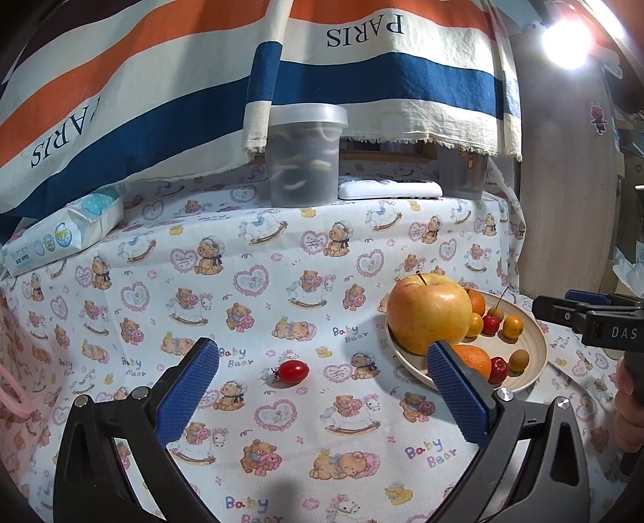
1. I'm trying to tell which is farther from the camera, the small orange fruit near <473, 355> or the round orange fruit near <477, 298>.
The round orange fruit
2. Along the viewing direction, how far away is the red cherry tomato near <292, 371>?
209 millimetres
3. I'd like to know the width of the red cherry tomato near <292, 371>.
26 millimetres
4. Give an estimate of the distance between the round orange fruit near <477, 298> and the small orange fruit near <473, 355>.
119 millimetres
